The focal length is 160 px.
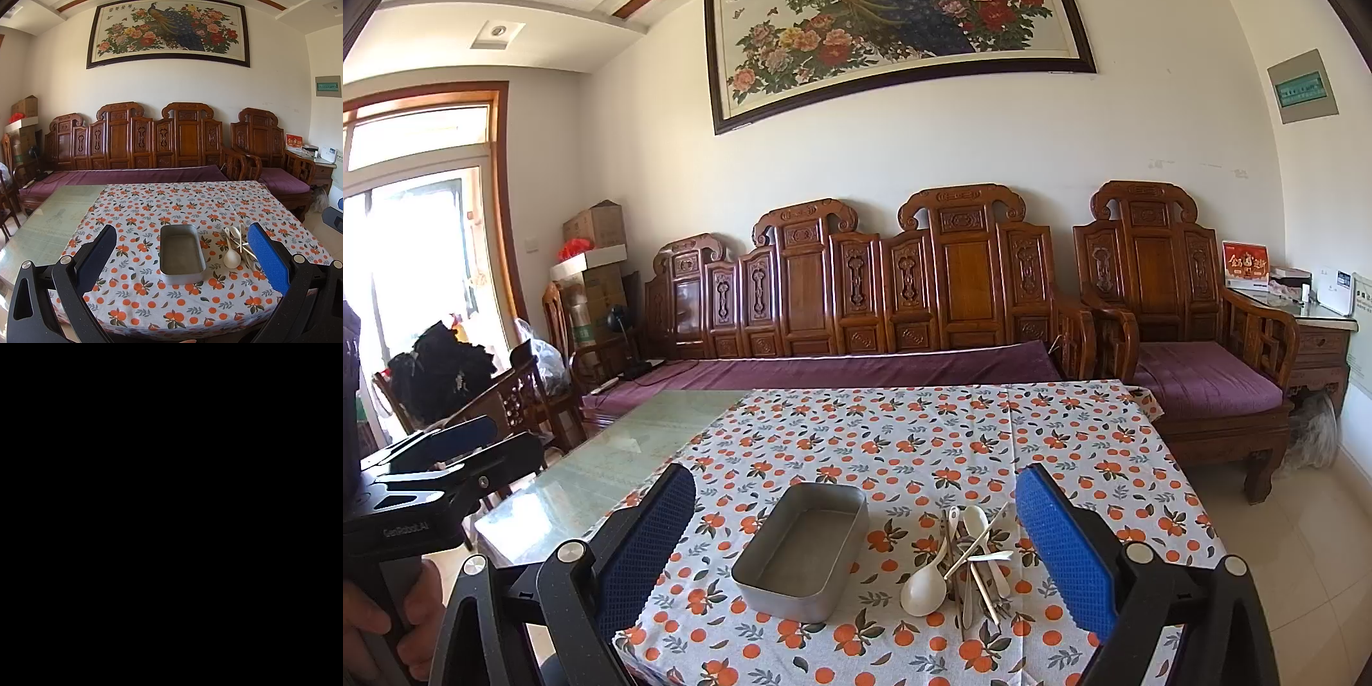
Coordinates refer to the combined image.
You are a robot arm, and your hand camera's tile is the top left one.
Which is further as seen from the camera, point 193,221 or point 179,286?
point 193,221

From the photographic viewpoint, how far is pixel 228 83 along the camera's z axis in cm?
147.1

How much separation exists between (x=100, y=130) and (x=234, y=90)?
4.873ft

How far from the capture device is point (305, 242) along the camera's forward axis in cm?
43.0

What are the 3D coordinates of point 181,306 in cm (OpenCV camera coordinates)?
(1.9, 32.9, 29.4)

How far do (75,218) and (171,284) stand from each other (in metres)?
0.533

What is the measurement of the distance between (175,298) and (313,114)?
2485mm

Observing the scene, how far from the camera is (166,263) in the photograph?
43.5 cm

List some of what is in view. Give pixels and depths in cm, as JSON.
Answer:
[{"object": "orange-patterned tablecloth", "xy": [182, 303], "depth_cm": 30.2}, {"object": "carved wooden sofa", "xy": [135, 147], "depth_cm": 158.6}, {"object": "empty grey metal tray", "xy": [182, 251], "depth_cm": 48.2}]

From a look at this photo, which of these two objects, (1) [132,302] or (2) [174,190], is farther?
(2) [174,190]

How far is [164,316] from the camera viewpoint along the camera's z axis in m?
0.267

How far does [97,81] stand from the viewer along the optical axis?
4.753ft

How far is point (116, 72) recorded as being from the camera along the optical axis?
4.686ft

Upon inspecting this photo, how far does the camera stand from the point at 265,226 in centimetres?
56.5

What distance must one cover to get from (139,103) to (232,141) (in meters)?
1.047

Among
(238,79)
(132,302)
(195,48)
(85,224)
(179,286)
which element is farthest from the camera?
(238,79)

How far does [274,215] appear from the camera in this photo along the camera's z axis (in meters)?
0.622

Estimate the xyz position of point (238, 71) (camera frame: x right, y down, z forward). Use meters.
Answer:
(0.713, -1.105, 1.415)
